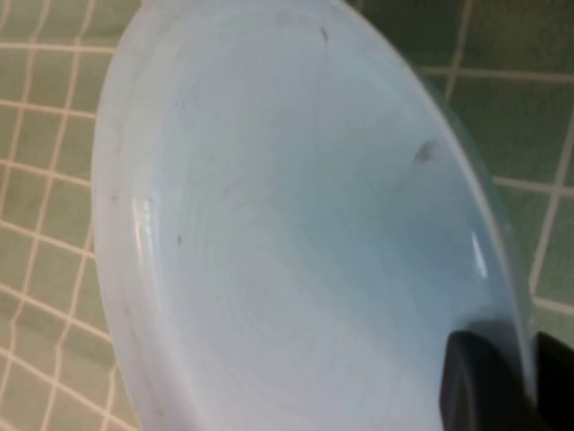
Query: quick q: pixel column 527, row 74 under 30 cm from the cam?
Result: Yes.
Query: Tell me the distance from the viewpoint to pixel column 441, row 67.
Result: Depth: 24.0 cm.
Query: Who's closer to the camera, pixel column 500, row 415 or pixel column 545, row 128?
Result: Should be pixel column 500, row 415.
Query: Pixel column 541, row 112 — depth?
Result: Looks like 22.0 cm.
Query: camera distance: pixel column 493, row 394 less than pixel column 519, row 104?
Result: Yes.
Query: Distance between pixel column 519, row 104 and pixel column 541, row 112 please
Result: I get 0.9 cm.
